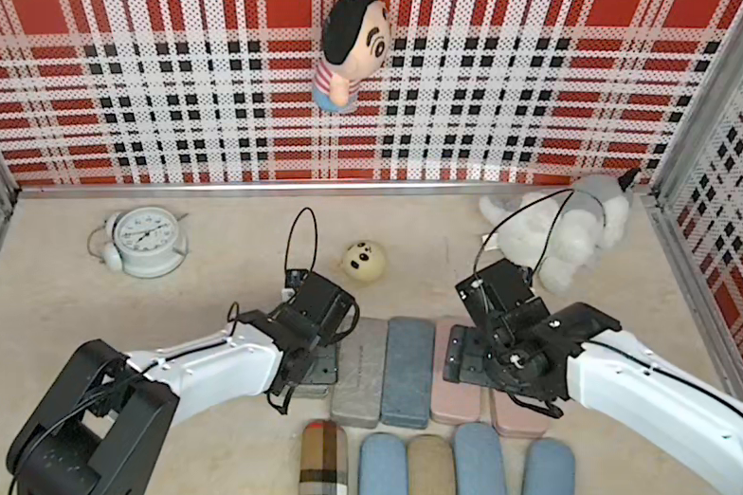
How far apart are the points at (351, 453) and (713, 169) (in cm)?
76.7
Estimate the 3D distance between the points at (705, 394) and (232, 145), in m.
0.887
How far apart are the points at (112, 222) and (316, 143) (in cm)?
37.9
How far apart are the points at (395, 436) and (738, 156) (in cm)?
69.6
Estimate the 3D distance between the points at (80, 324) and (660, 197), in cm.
103.1
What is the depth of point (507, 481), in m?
0.884
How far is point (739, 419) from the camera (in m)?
0.493
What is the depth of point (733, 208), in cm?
109.1
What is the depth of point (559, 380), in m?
0.612
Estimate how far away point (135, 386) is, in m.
0.545
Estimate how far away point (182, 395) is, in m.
0.546
